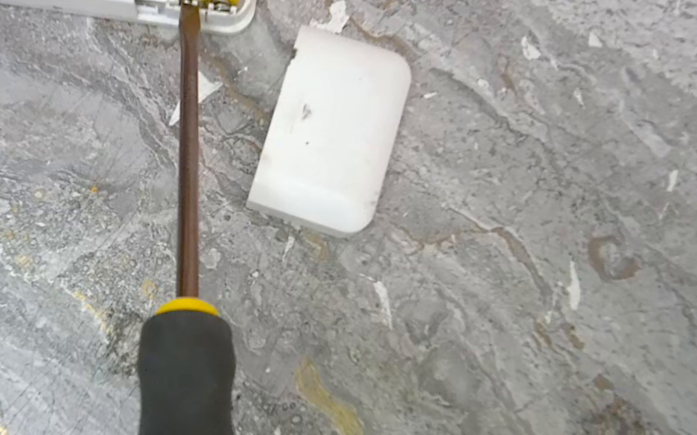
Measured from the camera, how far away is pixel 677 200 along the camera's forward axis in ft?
0.654

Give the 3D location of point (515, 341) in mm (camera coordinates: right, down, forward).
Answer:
(44, 34, 182)

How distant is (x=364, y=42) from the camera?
18.6cm

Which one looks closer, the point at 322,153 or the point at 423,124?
the point at 322,153

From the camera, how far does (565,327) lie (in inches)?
7.31

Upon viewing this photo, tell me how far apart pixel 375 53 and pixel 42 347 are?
0.130 meters

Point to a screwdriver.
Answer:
[189, 406]

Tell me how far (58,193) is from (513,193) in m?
0.139

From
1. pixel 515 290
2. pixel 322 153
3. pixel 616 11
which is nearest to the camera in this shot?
pixel 322 153

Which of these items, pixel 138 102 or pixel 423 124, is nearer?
pixel 138 102

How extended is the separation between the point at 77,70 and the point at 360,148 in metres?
0.091

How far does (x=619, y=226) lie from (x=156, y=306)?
139 mm

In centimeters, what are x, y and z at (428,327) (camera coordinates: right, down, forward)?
(2.1, 3.1, 17.7)

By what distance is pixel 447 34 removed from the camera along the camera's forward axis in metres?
0.192

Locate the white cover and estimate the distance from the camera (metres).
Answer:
(332, 127), 0.166 metres

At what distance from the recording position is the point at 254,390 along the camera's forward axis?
0.530 feet

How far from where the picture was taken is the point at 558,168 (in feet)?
0.633

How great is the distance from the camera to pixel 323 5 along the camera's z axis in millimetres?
184

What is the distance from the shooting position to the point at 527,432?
0.179 metres
